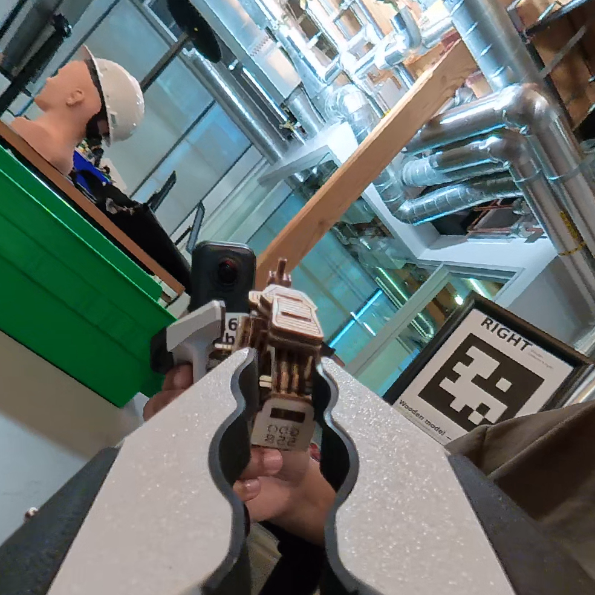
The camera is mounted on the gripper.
The depth of pixel <300, 44> is 181.6 in.
The distance between the camera and pixel <146, 333> comes out to 17.2 in.
Pixel <72, 553> appears at a camera distance of 2.6 in.
